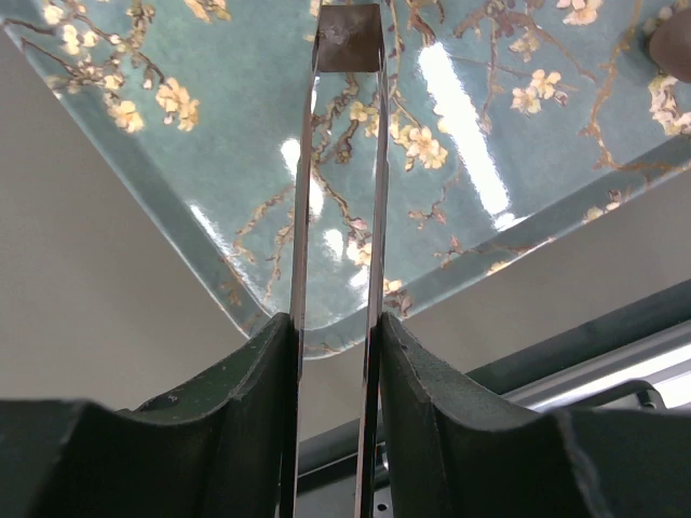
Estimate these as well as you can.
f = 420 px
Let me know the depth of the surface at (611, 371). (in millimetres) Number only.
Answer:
261
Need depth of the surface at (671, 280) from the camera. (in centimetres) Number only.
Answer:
23.5
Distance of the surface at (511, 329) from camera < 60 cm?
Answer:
Yes.
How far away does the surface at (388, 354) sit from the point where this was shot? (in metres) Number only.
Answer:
0.111
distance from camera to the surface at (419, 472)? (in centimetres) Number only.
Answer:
6.8
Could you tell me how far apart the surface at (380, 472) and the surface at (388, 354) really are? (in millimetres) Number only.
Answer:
217
